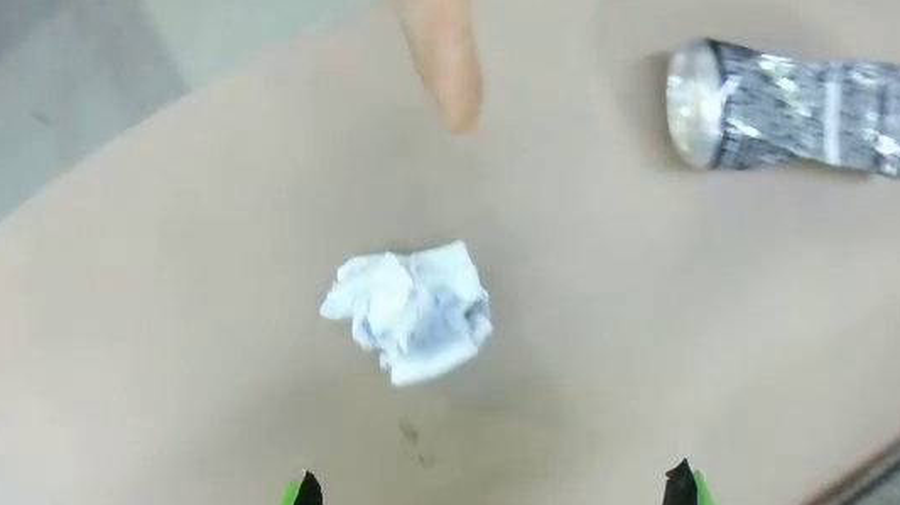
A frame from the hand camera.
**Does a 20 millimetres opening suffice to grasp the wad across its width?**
no

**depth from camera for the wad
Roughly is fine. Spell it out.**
two hundred twenty-three millimetres

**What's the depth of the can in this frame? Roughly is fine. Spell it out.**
one hundred eighty-six millimetres

